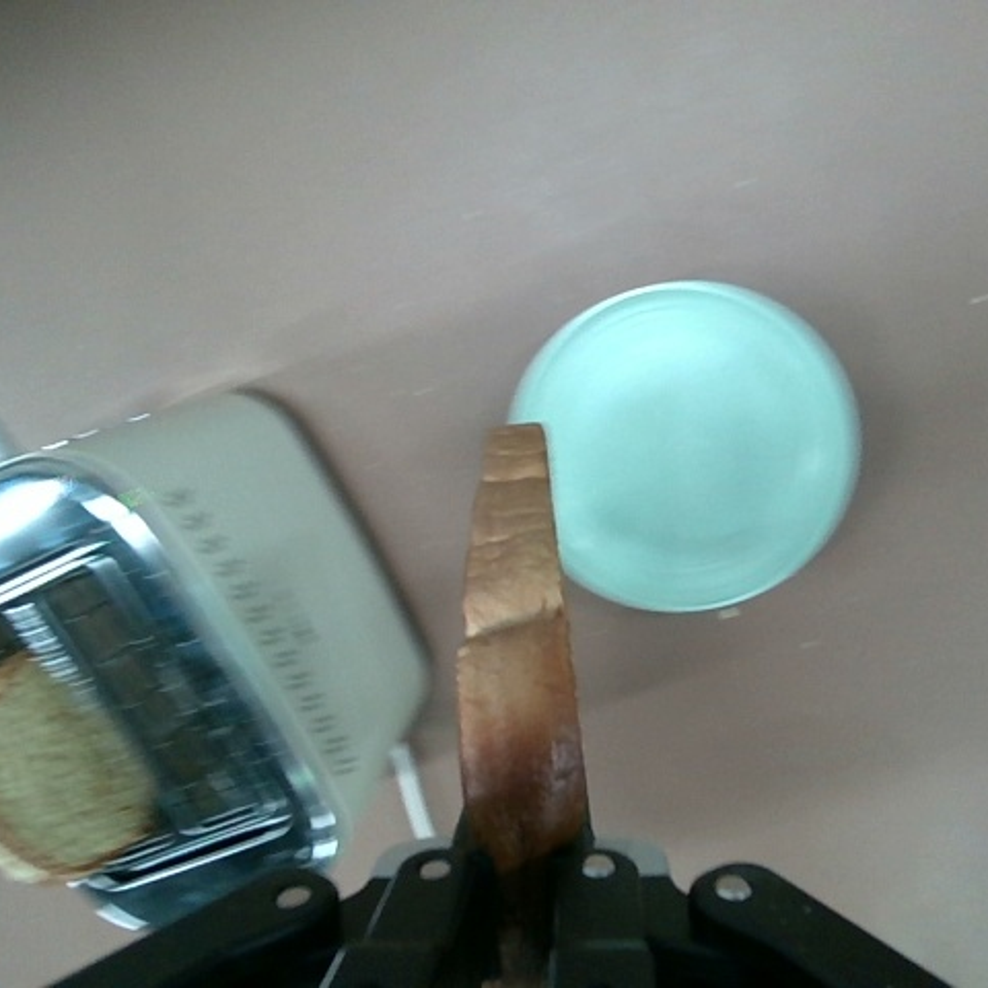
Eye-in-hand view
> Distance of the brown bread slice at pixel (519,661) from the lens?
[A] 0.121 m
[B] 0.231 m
A
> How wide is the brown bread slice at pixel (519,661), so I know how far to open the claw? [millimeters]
17 mm
